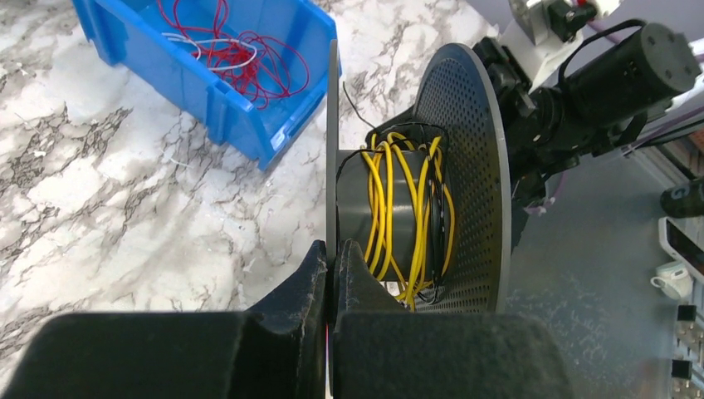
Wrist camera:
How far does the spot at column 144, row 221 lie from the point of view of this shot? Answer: Seen from the camera, the spot at column 144, row 221 lies at a depth of 35.9 cm.
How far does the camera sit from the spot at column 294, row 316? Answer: From the lens, the spot at column 294, row 316 is about 7.4 cm away.
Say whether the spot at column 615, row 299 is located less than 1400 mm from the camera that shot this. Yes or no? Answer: yes
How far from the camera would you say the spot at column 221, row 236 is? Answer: The z-distance from the camera to the spot at column 221, row 236 is 38.5 cm.
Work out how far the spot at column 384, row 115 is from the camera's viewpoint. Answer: The camera sees the spot at column 384, row 115 at a depth of 51.8 cm.
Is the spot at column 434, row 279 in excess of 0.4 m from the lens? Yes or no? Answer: no
